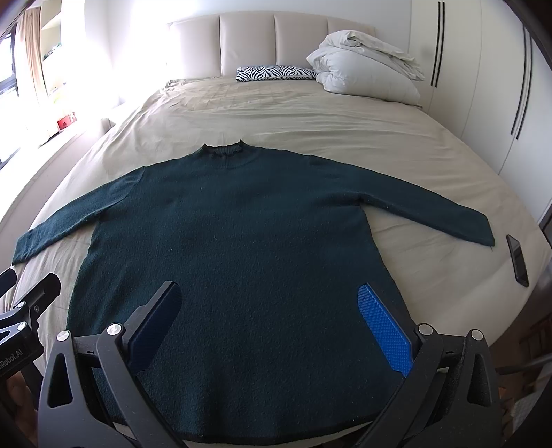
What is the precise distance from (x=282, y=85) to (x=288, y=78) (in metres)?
0.22

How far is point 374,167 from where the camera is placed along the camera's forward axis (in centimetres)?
47.3

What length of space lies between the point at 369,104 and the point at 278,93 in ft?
1.56

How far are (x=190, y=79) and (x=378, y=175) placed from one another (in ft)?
5.69

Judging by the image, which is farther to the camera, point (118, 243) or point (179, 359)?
point (118, 243)

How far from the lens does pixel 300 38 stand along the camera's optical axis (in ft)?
4.09

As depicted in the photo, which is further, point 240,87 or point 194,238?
point 240,87

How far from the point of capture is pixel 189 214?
344mm

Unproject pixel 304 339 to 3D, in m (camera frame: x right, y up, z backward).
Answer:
(0.032, -0.128, -0.213)

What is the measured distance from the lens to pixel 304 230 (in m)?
0.32

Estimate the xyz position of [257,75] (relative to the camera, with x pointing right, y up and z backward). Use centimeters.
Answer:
(-12.2, 105.5, -126.0)

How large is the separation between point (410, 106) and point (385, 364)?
1.42 metres

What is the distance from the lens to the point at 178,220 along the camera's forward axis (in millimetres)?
333

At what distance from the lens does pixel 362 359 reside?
19.2 centimetres

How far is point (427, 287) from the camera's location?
0.842ft

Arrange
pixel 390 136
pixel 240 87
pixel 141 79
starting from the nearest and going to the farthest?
pixel 390 136 < pixel 240 87 < pixel 141 79

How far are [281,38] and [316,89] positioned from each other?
2.389 ft

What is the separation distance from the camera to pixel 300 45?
50.72 inches

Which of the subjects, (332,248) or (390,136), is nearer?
(332,248)

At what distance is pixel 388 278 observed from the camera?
256 mm

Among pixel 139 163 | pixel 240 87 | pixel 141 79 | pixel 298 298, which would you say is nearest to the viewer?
pixel 298 298

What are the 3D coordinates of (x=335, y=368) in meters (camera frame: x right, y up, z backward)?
(0.065, -0.156, -0.187)

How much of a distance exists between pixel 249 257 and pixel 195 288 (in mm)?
83
